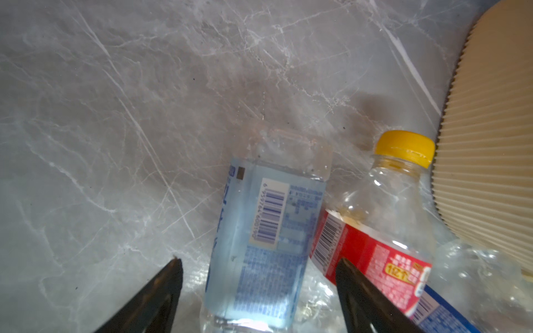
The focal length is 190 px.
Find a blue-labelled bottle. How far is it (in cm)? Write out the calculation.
Position in the image: (269, 217)
Opposite edges: (218, 224), (310, 242)
Apparent span = √((310 − 218)² + (242 − 224)²) = 94 px
Real span ≈ 5.1 cm
Depth = focal length × real span ÷ apparent span = 190 × 5.1 ÷ 94 = 10.3 cm
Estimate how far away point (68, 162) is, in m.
0.15
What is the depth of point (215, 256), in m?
0.10
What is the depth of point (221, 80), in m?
0.15
